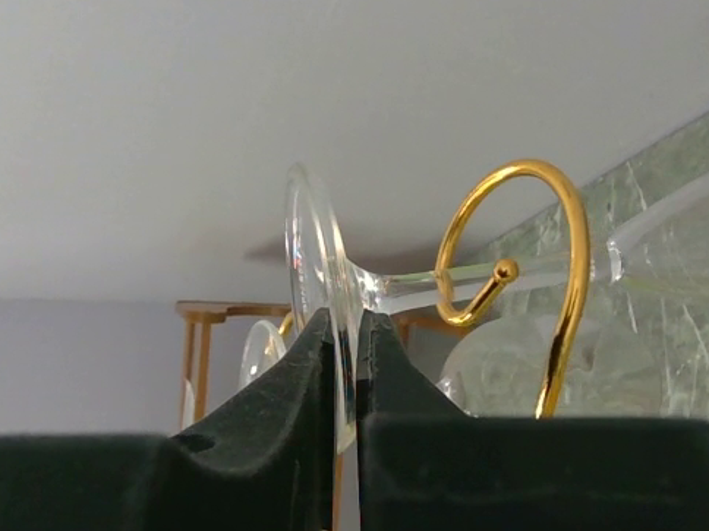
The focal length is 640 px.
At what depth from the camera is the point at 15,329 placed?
798 mm

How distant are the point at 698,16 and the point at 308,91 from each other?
24.1 centimetres

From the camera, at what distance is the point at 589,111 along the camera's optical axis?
0.455 metres

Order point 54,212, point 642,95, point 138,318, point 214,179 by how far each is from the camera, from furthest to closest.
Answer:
point 138,318 → point 54,212 → point 214,179 → point 642,95

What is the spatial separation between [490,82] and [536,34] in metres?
0.053

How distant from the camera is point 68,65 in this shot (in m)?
0.377

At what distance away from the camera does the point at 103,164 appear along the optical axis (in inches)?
19.44

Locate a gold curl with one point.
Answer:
[550, 262]

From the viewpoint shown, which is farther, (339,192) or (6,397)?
(6,397)

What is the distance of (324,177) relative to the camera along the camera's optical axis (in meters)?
0.536

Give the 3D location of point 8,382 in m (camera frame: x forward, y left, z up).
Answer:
(0.778, 0.413, -0.139)

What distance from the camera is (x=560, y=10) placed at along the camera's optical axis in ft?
1.150

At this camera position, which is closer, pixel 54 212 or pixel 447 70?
pixel 447 70

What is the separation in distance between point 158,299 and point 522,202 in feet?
1.640

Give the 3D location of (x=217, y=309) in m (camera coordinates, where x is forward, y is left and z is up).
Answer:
(0.646, 0.137, -0.043)

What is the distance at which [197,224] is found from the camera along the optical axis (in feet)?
2.038

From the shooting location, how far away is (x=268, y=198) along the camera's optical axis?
57.2 cm

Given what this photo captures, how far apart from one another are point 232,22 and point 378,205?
0.926 feet
